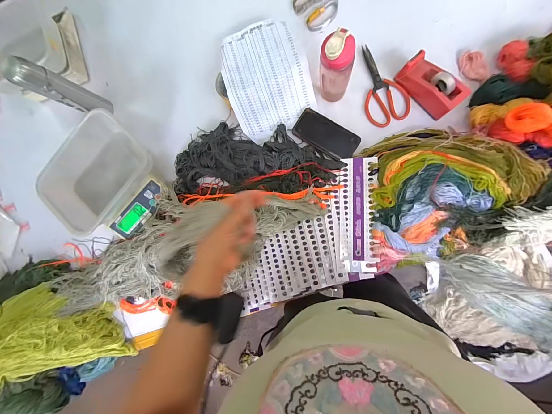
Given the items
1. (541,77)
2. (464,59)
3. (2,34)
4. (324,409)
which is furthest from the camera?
(2,34)

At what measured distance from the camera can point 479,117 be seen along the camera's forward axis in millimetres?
538

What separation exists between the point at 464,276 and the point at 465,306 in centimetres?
13.9

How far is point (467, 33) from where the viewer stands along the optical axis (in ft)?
1.909

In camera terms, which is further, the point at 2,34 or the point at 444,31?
the point at 2,34

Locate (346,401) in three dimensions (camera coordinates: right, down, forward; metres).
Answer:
(0.054, 0.151, 0.187)

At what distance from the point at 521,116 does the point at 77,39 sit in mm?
1166

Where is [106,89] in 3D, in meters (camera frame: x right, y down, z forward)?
(-0.507, -0.351, 0.724)

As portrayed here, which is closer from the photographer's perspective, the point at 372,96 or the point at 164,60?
the point at 372,96

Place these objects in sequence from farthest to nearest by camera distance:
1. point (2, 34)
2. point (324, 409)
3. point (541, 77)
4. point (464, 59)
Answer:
point (2, 34)
point (464, 59)
point (541, 77)
point (324, 409)

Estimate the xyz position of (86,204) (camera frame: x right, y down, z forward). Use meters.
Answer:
(-0.505, -0.008, 0.642)

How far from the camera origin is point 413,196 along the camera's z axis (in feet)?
1.683

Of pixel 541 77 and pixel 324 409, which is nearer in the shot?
pixel 324 409

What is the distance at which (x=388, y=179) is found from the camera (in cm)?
53.8

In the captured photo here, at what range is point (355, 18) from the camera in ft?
2.053

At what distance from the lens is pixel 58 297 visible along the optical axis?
2.188ft

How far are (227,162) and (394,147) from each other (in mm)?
417

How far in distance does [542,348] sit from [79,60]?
6.819 ft

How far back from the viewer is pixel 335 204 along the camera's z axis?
0.577 m

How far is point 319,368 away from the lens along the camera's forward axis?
0.212 metres

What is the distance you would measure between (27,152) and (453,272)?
5.650 feet

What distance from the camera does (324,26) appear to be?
633 millimetres

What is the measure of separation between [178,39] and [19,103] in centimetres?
55.2
